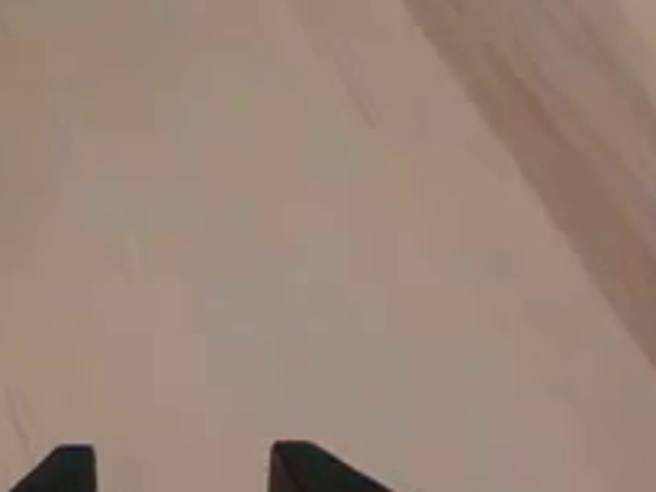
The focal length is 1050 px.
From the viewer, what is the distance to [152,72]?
190mm

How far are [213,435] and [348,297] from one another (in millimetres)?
33

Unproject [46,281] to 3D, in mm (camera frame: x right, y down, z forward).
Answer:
(-48, 6, 172)

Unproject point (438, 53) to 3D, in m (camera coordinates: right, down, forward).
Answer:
(0.019, -0.035, 0.200)

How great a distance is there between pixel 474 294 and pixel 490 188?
0.066 ft

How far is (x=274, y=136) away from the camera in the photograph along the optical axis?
0.619ft

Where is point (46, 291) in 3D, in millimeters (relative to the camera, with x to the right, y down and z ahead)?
(-48, 7, 171)

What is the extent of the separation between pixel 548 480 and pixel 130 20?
0.354ft

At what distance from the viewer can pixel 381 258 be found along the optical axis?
0.599 ft

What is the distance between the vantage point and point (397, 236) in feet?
0.605

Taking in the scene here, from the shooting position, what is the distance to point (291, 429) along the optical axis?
0.168 m

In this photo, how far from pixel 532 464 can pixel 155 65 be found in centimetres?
9.4

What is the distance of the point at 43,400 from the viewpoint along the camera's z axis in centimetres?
16.4

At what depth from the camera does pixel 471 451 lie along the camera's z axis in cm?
17.2

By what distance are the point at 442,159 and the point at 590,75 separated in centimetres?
3.2

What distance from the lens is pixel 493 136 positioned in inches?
7.67

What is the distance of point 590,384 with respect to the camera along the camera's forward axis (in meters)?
0.179
